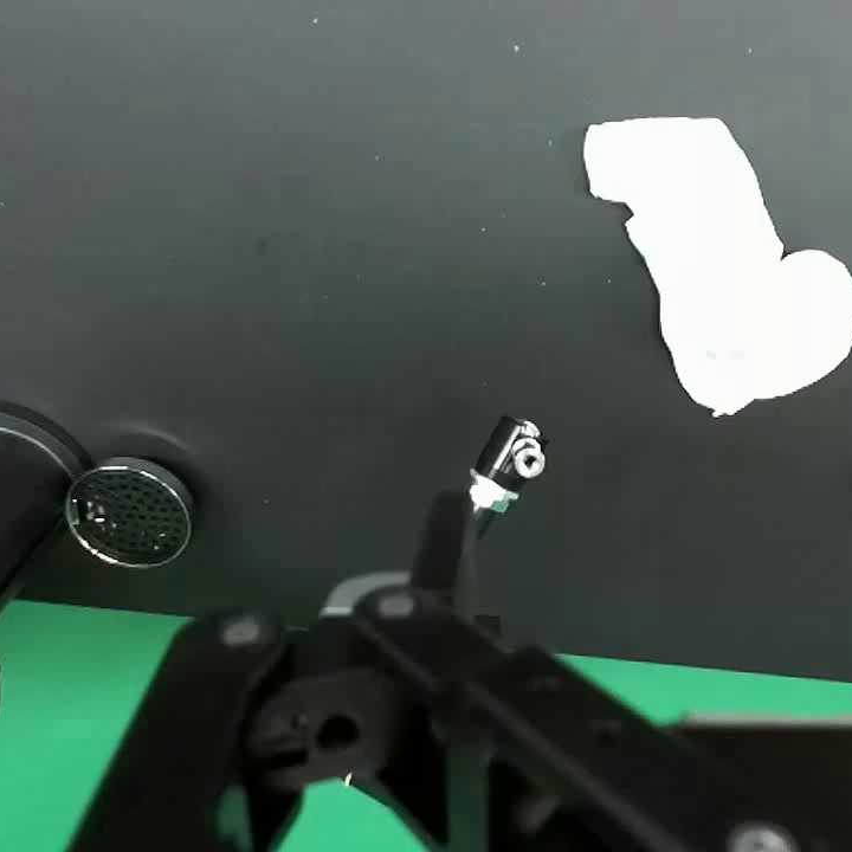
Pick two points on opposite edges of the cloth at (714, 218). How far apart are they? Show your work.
Physical size ≈ 22.2 cm
Edges: (667, 117), (795, 391)
Apparent size = √((795 − 667)² + (391 − 117)²) = 302 px
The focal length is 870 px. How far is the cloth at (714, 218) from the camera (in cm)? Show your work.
Distance = focal length × physical size ÷ apparent size = 870 × 22.2 ÷ 302 = 64.0 cm
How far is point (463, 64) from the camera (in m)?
0.536
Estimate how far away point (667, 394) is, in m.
0.651
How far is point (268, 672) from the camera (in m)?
0.102
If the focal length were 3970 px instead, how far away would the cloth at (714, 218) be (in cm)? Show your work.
Distance = focal length × physical size ÷ apparent size = 3970 × 22.2 ÷ 302 = 291.8 cm
